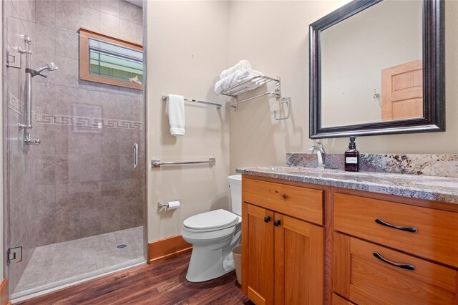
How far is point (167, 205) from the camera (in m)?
1.883
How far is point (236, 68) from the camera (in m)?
1.850
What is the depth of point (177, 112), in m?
1.886
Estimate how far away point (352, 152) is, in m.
1.173
